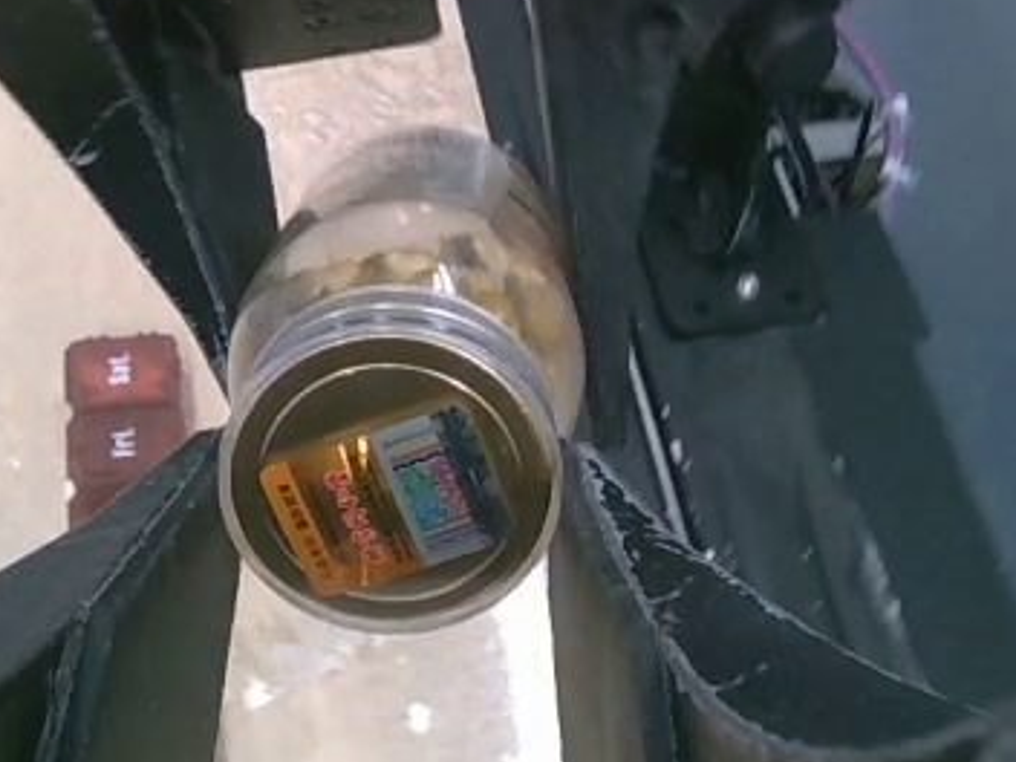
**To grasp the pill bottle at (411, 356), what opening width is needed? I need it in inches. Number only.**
1.9

